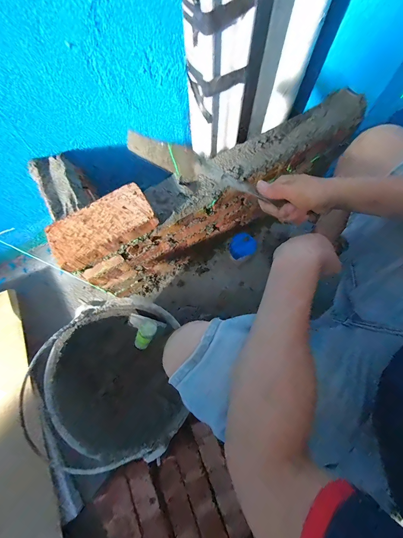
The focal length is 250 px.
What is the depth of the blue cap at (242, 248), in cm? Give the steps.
Edges: (228, 246), (257, 246)
Actual size ≈ 9.2 cm
Apparent size = 257 − 228 = 29 px
Depth = focal length × actual size / apparent size = 250 × 9.2 / 29 = 79.3 cm
